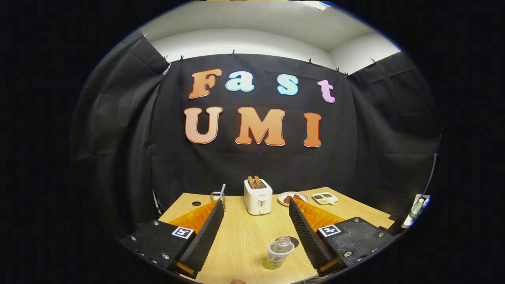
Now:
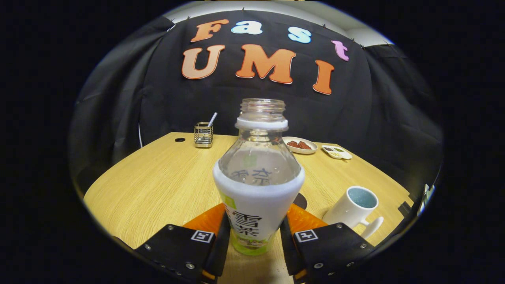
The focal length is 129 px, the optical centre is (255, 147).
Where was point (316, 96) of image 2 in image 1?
[307, 151]
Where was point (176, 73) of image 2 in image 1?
[180, 133]
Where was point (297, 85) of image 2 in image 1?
[290, 145]
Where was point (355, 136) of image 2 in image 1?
[345, 175]
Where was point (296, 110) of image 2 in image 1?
[290, 168]
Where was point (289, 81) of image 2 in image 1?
[282, 142]
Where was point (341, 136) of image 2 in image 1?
[332, 180]
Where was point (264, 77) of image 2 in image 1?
[260, 142]
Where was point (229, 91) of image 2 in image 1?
[231, 157]
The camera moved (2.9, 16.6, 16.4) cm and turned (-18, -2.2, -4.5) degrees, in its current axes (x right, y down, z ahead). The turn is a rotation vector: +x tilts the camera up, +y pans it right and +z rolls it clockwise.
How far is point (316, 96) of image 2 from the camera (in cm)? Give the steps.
In image 1: (307, 151)
Lens distortion: too large to triangulate
Depth by eye ≈ 74.1 cm
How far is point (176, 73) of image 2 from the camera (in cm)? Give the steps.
In image 1: (180, 133)
Lens distortion: too large to triangulate
Depth by eye ≈ 57.9 cm
